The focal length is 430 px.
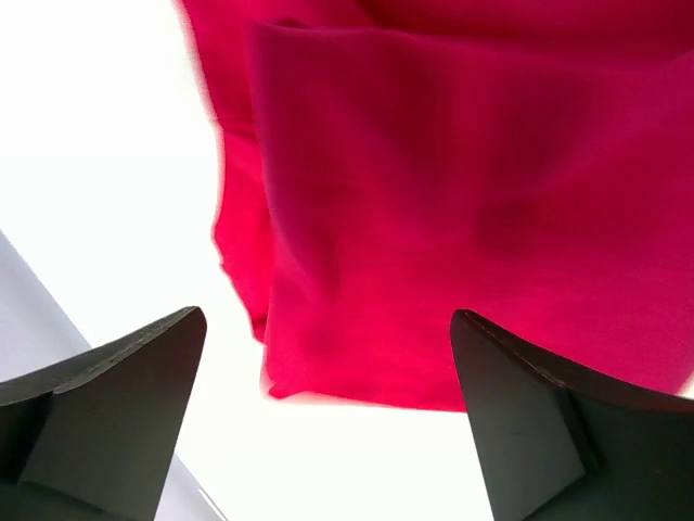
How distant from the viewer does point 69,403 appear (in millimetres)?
77

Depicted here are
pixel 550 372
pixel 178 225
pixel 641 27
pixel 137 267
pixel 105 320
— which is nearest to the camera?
pixel 550 372

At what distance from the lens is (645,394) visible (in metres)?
0.073

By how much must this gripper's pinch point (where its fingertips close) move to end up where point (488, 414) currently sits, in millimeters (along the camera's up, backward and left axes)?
(-23, 36, -45)

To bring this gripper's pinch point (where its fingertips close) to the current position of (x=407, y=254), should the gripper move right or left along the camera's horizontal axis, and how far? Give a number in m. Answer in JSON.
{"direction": "right", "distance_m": 0.034}

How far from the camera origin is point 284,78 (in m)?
0.154

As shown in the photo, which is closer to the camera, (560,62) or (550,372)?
(550,372)

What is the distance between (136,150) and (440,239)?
0.185m

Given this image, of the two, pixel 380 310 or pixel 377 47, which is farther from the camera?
pixel 380 310

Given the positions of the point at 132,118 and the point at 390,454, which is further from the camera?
the point at 390,454

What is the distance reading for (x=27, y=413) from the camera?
67mm

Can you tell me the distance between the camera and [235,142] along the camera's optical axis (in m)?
0.207

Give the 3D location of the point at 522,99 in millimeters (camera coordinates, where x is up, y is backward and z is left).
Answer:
(58, -146, -62)

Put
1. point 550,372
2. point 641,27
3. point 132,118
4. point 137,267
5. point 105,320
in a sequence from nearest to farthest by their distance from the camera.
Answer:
point 550,372 → point 641,27 → point 132,118 → point 137,267 → point 105,320

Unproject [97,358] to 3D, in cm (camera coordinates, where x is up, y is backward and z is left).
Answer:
(-2.1, -9.6, 5.6)

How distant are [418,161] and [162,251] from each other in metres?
0.204

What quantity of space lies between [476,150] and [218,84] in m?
0.117

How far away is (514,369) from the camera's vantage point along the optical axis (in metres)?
0.096

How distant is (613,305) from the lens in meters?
0.177

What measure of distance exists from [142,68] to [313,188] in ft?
0.386

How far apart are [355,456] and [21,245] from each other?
34.2cm

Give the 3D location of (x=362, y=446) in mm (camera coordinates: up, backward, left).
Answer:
(-149, -353, -17)

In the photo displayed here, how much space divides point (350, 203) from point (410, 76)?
0.054 meters

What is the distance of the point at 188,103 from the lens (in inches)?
8.47

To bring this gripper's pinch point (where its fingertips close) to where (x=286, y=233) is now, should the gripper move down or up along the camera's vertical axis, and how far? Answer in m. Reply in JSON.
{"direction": "up", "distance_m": 0.032}

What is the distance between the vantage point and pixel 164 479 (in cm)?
12.1

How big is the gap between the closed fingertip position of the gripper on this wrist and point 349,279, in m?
0.052
